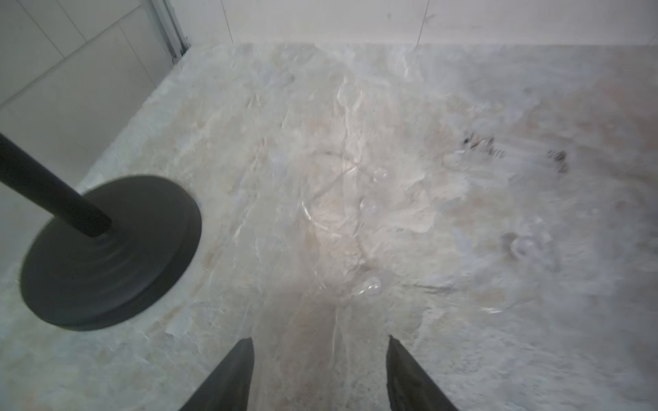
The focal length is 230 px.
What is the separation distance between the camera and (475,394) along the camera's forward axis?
122 millimetres

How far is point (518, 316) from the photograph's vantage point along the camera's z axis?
141 millimetres

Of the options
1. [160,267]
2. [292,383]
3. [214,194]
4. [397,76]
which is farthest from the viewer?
[397,76]

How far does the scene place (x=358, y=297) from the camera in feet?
0.494

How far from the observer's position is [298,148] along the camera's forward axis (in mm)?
228

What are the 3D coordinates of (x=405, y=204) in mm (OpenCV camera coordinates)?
(71, -9, 188)

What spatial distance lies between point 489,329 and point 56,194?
0.268 m

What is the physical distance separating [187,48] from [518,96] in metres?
0.474

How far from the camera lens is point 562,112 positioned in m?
0.242

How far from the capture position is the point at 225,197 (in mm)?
199

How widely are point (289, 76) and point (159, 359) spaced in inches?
12.15

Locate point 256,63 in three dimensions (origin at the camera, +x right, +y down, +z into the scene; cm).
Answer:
(-9.0, -20.2, 32.5)

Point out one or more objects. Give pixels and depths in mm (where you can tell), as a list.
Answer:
- string lights (372, 284)
- gooseneck stand (106, 252): 160 mm

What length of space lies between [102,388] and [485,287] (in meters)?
0.239

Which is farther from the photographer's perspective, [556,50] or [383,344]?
[556,50]

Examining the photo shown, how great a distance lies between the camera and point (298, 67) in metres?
0.315

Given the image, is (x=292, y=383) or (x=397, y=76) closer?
(x=292, y=383)

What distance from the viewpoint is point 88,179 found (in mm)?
221
